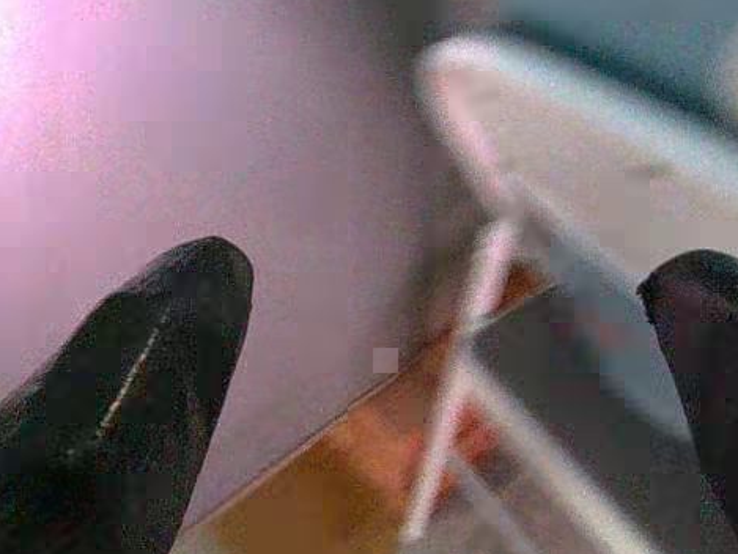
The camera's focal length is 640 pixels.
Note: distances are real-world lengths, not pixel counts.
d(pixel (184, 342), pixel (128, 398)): 1.2 centimetres
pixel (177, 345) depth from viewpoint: 7.3 centimetres
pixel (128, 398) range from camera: 6.4 centimetres
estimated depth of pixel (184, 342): 7.5 centimetres
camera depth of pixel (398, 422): 85.1 centimetres
